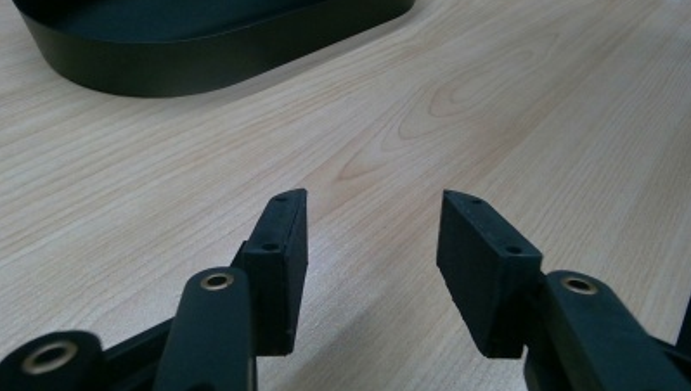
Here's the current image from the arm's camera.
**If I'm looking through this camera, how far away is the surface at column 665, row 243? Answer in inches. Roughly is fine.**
7 in.

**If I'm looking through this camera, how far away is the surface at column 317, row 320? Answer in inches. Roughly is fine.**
5 in.

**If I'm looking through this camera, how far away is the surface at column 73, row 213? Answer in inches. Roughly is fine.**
6 in.

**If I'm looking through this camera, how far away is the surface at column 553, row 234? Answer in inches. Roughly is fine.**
7 in.

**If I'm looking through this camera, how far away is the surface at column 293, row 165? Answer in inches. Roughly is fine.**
7 in.

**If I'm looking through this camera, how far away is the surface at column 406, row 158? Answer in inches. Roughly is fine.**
8 in.

